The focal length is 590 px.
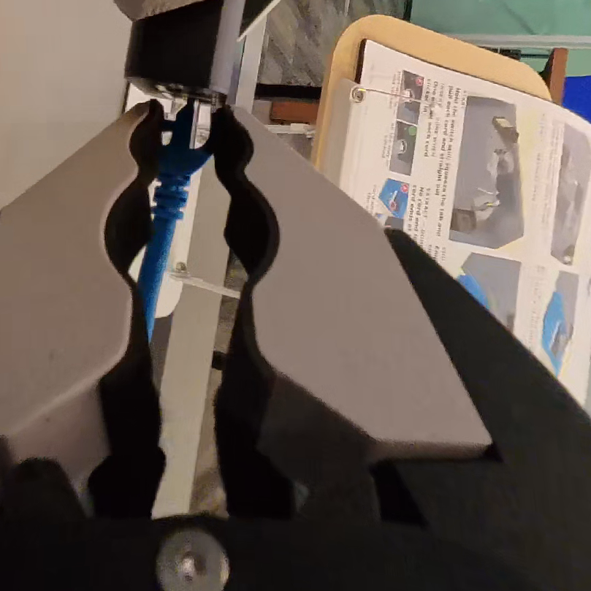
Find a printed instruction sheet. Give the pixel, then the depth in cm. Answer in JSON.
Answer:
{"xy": [475, 193], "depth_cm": 51.9}

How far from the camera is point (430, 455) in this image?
7.2cm

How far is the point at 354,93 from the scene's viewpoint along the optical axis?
43.2 cm

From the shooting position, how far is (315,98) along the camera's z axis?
6.920ft

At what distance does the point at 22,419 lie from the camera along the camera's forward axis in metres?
0.065

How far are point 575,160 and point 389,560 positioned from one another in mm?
607

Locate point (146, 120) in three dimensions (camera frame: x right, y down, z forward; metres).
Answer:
(-0.030, -0.036, 0.112)

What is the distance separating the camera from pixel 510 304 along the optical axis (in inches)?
21.84

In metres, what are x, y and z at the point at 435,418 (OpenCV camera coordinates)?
(0.015, 0.012, 0.074)

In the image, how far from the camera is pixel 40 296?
0.077m

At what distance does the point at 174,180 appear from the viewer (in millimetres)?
132

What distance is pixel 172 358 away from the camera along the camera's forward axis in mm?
635
